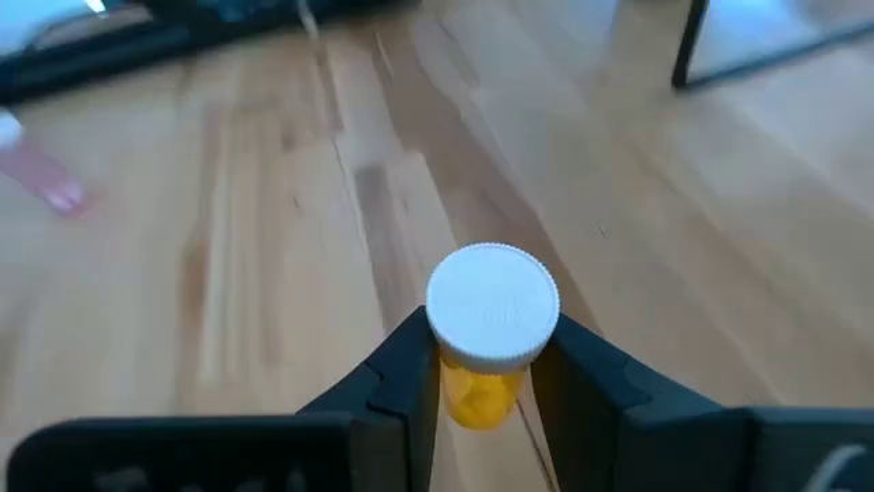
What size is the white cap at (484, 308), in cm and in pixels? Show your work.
Actual size ≈ 2.5 cm
Edges: (426, 308), (559, 308)
Size in the image = 559 − 426 = 133 px
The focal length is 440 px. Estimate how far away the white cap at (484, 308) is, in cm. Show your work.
Distance = focal length × actual size ÷ size in the image = 440 × 2.5 ÷ 133 = 8.3 cm
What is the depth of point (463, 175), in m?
0.252
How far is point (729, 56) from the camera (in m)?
0.280
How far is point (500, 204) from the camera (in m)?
0.235
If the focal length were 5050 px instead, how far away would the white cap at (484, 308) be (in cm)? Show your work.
Distance = focal length × actual size ÷ size in the image = 5050 × 2.5 ÷ 133 = 94.9 cm
